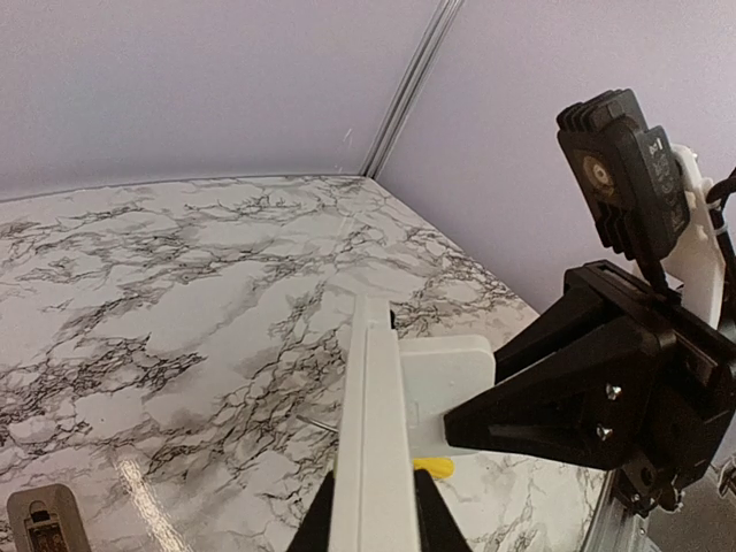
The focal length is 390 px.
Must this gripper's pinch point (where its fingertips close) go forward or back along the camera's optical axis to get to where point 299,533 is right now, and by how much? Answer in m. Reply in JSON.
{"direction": "back", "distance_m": 0.028}

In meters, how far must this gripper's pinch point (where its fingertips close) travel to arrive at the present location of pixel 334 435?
0.24

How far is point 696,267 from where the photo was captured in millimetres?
106

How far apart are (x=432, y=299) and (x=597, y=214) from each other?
0.44 m

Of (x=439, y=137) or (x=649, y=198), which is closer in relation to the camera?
(x=649, y=198)

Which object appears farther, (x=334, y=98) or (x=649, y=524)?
(x=334, y=98)

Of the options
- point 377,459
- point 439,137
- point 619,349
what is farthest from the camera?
point 439,137

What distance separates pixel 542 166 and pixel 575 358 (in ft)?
2.08

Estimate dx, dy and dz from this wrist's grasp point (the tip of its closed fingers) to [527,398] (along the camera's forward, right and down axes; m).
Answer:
(0.032, 0.052, -0.013)

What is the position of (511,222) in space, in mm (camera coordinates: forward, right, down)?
(715, 262, -119)

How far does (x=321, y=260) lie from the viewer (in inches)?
20.43

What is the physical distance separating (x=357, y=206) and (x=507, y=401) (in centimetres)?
61.0

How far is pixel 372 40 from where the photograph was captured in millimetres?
640

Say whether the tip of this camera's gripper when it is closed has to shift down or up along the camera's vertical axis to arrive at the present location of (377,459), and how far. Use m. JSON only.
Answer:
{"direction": "up", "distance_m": 0.019}

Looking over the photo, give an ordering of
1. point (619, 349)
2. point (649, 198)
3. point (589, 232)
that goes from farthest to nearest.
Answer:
point (589, 232) → point (619, 349) → point (649, 198)

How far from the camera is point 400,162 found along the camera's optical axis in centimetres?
85.3

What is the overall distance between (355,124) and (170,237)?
49.0 centimetres

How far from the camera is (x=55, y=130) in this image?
0.36 m

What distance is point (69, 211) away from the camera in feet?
1.24

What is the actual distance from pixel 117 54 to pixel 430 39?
0.61 m

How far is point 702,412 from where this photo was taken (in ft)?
0.32

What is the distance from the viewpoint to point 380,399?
3.52 inches

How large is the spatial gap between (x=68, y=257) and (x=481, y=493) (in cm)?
48.2

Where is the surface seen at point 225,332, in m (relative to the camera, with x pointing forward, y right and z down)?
(0.354, -0.143, 0.047)

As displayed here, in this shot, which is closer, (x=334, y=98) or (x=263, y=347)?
(x=263, y=347)

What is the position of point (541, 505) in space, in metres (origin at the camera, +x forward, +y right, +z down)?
(0.330, 0.170, 0.226)

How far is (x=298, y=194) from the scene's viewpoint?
0.65 meters
